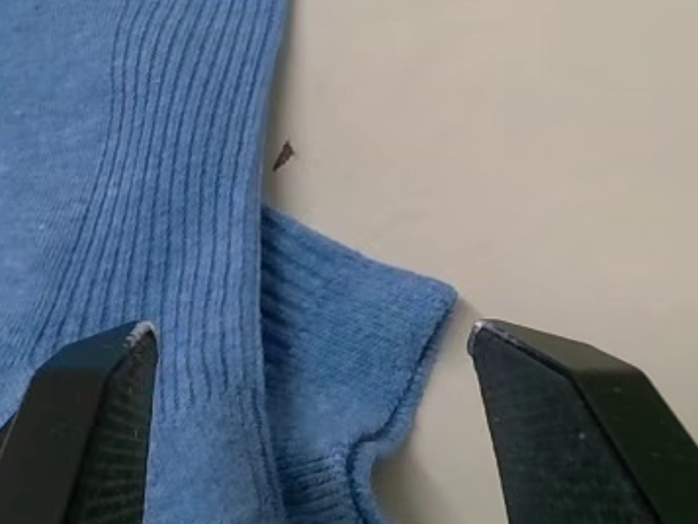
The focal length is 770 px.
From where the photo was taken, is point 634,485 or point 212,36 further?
point 212,36

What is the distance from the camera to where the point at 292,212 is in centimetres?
14.7

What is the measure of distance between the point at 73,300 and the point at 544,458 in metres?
0.09

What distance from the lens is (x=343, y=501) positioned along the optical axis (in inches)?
4.64

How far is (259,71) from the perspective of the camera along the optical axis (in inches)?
6.22

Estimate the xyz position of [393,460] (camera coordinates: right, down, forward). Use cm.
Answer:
(0.7, 3.2, 12.3)

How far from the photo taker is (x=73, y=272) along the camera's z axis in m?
0.14

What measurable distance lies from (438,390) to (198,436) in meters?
0.04

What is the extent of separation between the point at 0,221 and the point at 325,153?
7.0 centimetres

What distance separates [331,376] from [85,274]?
0.175 feet

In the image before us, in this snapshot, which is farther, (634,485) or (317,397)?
(317,397)

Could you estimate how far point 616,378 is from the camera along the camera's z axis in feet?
0.26

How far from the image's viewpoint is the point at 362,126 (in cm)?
15.3

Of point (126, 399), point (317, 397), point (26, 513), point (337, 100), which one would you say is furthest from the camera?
point (337, 100)

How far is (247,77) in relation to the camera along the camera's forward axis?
15.8cm

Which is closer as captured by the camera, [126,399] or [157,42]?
[126,399]

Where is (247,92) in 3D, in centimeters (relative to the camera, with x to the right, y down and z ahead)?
(-2.1, -3.4, 15.6)

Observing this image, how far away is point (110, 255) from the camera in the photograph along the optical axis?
143mm

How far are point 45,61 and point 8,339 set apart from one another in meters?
0.07

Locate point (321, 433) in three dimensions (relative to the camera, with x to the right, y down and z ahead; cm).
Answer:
(-0.5, 2.7, 12.1)

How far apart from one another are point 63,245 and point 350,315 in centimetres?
6.1

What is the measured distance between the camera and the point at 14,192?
15.7 cm

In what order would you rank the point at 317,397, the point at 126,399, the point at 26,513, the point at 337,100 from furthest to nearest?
the point at 337,100 → the point at 317,397 → the point at 126,399 → the point at 26,513
